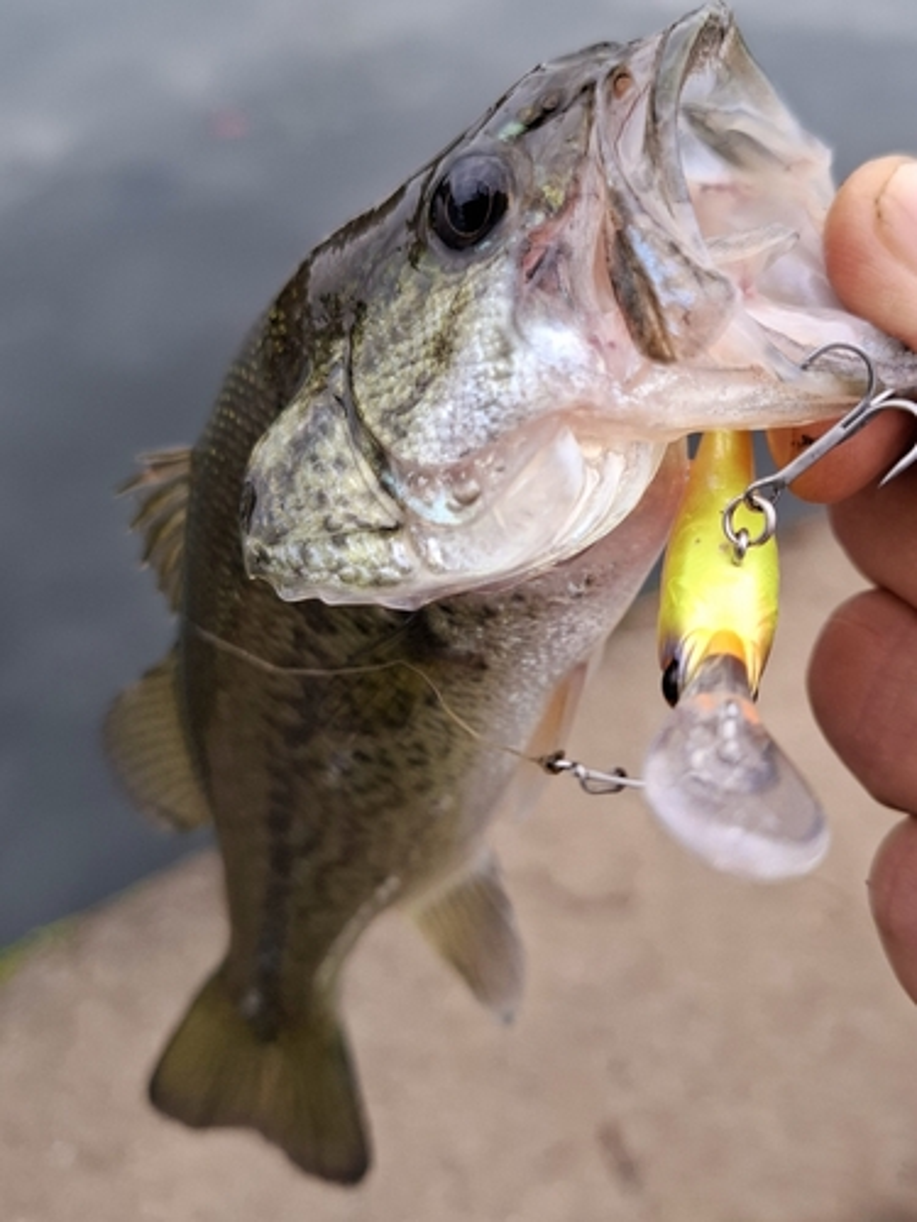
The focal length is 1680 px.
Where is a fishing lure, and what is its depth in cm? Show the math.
Pixel: (722, 687)
Opposite edges: (707, 433), (742, 873)
Apparent size = sqrt((742 - 707)**2 + (873 - 433)**2) = 441 px
Real size ~ 5.6 cm
Depth = focal length * real size / apparent size = 1680 * 5.6 / 441 = 21.3 cm
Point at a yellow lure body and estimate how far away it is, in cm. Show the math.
Pixel: (715, 570)
Opposite edges: (683, 690), (722, 431)
Apparent size = sqrt((722 - 683)**2 + (690 - 431)**2) = 262 px
Real size ~ 3.6 cm
Depth = focal length * real size / apparent size = 1680 * 3.6 / 262 = 23.1 cm
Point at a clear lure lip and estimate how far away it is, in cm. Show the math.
Pixel: (732, 783)
Opposite edges: (683, 692), (783, 878)
Apparent size = sqrt((783 - 683)**2 + (878 - 692)**2) = 211 px
Real size ~ 2.6 cm
Depth = focal length * real size / apparent size = 1680 * 2.6 / 211 = 20.7 cm
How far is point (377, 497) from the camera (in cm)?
23.7
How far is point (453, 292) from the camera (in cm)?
23.2
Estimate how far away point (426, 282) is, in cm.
23.7
